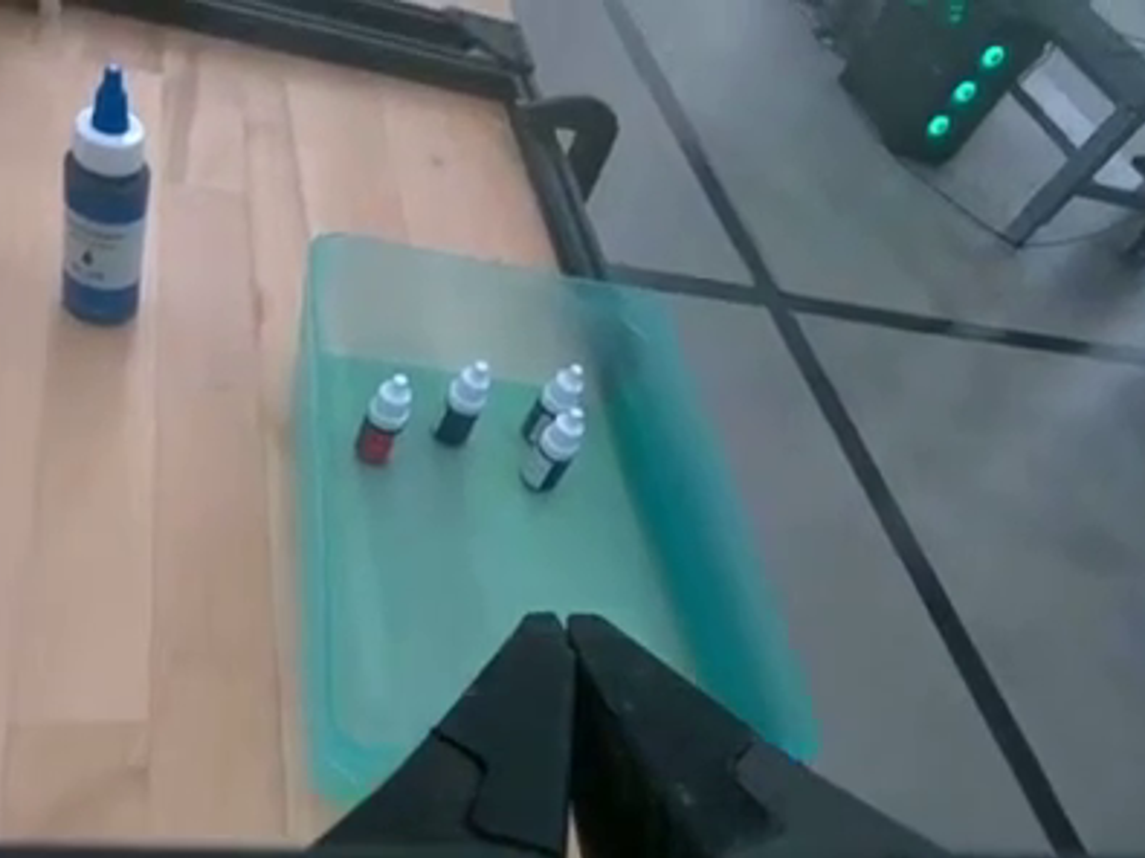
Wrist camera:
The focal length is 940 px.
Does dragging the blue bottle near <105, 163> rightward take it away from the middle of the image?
No.
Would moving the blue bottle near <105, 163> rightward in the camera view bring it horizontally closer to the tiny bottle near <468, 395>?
Yes.
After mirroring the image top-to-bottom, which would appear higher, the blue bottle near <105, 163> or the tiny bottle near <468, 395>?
The tiny bottle.
